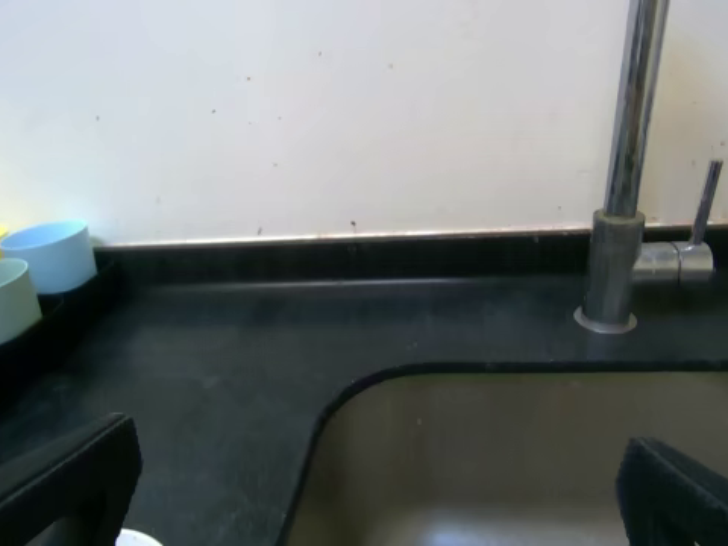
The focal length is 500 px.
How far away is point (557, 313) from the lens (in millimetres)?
422

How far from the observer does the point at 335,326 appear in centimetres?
44.0

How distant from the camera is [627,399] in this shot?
1.175 ft

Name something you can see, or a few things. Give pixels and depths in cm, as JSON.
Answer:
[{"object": "faucet", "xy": [630, 167], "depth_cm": 34.7}]

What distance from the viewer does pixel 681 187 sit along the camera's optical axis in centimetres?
46.0

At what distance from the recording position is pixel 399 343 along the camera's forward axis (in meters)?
0.406

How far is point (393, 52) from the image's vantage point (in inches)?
16.92

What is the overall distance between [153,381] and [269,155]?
22.9 centimetres

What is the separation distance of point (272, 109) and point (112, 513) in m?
0.424

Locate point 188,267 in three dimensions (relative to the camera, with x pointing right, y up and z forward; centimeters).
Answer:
(-18.6, 0.6, 53.3)

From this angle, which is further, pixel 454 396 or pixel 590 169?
pixel 590 169

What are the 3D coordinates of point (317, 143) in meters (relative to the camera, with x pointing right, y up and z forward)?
(-0.043, 0.122, 0.471)

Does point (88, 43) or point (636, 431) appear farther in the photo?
point (88, 43)

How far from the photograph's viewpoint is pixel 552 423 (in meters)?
0.366

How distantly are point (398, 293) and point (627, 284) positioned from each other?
200mm

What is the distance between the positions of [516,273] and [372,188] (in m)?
0.165

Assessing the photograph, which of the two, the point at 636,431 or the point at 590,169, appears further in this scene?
the point at 590,169

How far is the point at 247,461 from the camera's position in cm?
31.2
